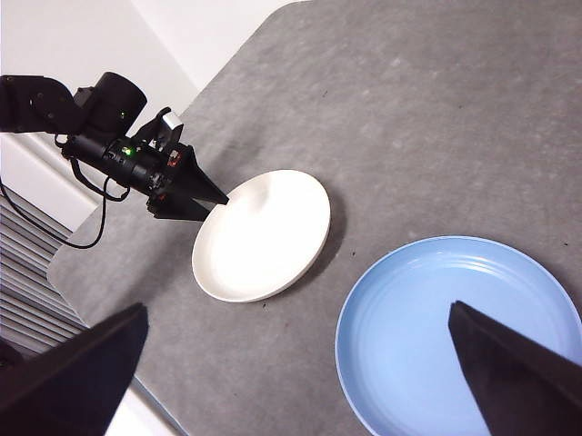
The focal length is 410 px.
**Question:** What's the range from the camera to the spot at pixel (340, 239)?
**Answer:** approx. 48.3cm

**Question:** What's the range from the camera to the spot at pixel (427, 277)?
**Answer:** approx. 39.8cm

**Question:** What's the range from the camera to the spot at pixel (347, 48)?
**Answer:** approx. 71.9cm

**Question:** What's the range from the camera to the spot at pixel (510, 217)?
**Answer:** approx. 40.7cm

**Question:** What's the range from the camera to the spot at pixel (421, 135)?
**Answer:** approx. 52.2cm

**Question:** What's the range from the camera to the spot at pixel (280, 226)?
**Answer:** approx. 53.2cm

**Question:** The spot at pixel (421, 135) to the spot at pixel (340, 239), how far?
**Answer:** approx. 17.3cm

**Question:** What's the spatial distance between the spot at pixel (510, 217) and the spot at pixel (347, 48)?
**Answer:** approx. 44.7cm

